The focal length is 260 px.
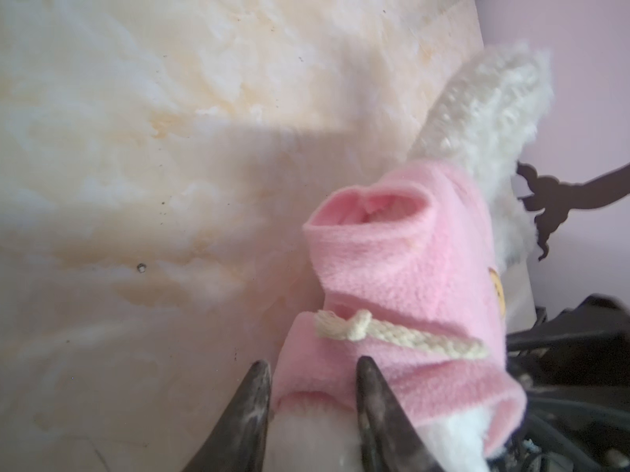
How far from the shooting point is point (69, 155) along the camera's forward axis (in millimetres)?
98

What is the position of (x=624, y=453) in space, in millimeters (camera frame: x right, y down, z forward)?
(163, 107, 147)

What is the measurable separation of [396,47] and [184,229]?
0.978 ft

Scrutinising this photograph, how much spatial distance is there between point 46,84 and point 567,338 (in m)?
0.283

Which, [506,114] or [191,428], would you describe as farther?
[506,114]

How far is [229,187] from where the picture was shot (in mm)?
140

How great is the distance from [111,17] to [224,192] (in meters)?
0.085

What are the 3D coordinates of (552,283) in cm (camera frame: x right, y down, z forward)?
(51.7, 9.6, 59.0)

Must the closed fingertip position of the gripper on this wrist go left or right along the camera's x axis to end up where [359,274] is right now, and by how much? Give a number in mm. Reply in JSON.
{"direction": "right", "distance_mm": 19}

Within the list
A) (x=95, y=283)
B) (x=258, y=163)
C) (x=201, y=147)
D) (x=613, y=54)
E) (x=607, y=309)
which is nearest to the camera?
(x=95, y=283)

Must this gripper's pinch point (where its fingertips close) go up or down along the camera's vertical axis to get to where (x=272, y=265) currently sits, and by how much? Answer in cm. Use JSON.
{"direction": "up", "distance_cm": 3.1}

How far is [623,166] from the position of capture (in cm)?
49.5

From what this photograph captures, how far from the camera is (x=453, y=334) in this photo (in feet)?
0.328

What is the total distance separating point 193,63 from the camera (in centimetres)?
13.3

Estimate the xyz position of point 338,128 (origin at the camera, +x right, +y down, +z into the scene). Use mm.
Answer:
(18, -80, 205)

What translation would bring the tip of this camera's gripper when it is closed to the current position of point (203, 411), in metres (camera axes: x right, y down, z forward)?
(-0.049, 0.028, 0.027)

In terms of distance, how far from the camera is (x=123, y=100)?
0.111 m

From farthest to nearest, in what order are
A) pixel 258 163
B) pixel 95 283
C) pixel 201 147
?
pixel 258 163, pixel 201 147, pixel 95 283

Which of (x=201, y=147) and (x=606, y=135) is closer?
(x=201, y=147)

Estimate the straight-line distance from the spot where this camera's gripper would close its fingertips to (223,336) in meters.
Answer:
0.056

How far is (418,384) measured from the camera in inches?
3.59

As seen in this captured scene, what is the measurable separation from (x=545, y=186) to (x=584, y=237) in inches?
4.62

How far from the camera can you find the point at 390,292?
0.324 feet

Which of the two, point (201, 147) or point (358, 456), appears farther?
point (201, 147)

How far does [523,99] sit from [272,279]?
177mm

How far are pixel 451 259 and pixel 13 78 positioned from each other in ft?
0.567

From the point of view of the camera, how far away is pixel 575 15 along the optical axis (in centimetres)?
50.9
